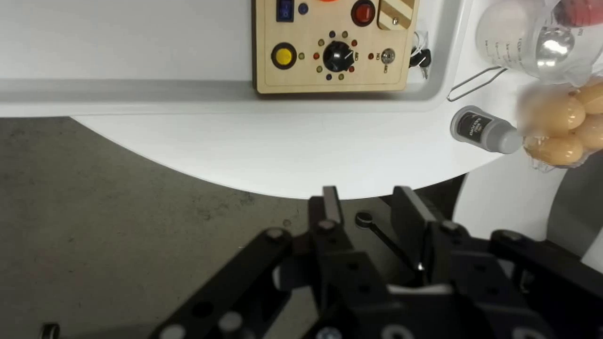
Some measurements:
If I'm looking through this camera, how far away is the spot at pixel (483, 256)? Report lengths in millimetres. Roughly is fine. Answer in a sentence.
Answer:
The image puts the spot at pixel (483, 256) at a depth of 104 mm.
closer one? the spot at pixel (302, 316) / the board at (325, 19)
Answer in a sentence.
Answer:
Between the spot at pixel (302, 316) and the board at (325, 19), the one more in the foreground is the board at (325, 19).
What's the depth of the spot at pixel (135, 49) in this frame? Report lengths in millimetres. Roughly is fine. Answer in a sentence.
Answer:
From the lens, the spot at pixel (135, 49) is about 296 mm away.
